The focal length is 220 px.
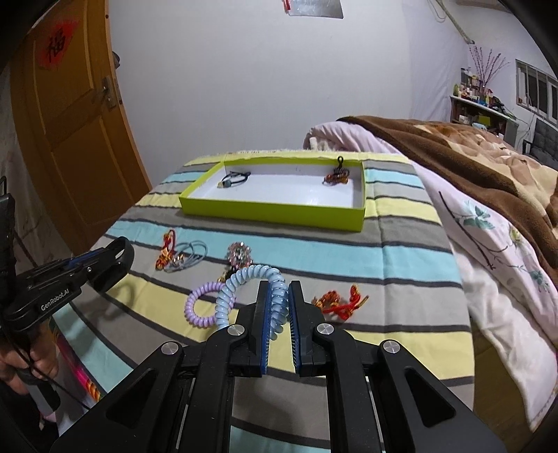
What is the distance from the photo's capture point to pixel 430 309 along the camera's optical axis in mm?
154

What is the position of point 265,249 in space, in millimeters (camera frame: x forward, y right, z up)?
(250, -13, -18)

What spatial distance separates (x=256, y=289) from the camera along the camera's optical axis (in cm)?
20.9

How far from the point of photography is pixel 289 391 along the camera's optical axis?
12.9 cm

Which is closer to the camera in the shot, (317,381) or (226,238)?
(317,381)

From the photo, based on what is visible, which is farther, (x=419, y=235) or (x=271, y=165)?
(x=271, y=165)

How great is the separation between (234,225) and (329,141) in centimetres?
54.6

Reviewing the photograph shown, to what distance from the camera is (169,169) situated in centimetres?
127.8

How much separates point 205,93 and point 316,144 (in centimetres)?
83.9

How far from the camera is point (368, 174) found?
1.163 feet

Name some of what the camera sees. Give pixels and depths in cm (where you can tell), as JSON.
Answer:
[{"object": "light blue spiral hair tie", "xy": [243, 278]}, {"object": "beaded clip", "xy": [239, 254], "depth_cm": 24.3}, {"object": "red-black charm", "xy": [336, 176], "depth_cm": 34.0}, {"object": "orange door", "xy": [70, 139]}, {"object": "brown blanket", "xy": [470, 153]}, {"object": "dark hair tie", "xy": [234, 179]}]

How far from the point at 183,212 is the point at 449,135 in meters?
0.987

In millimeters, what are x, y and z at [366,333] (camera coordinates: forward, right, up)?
(157, 75, -84)

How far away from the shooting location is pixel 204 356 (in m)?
0.059

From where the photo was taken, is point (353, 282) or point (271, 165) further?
point (271, 165)

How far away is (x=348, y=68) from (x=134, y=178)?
59.61 inches

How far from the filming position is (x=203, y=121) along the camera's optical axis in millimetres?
1149

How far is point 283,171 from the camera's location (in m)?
0.394
